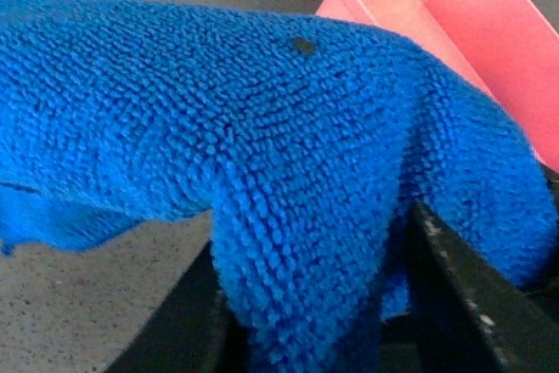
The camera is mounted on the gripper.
So is the towel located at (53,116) left of the fingers, or right of them? left
The towel relative to the end effector axis, up/down, as seen from the wrist camera (centimetres)? 2.3 up
